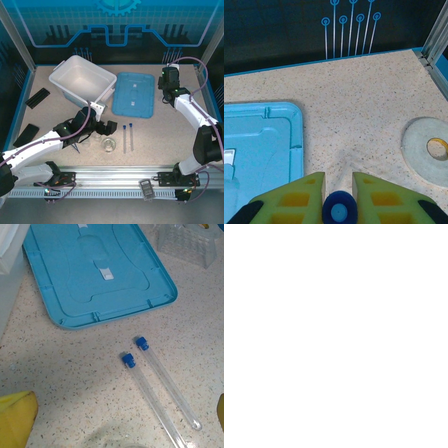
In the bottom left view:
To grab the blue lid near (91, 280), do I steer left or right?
Left
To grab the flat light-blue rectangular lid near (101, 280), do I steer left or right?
Left
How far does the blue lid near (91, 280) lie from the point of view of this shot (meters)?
~0.323 metres
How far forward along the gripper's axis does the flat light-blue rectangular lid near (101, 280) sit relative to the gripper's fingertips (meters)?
~0.271 metres
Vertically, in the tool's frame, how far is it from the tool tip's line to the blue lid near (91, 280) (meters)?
Up by 0.014 metres
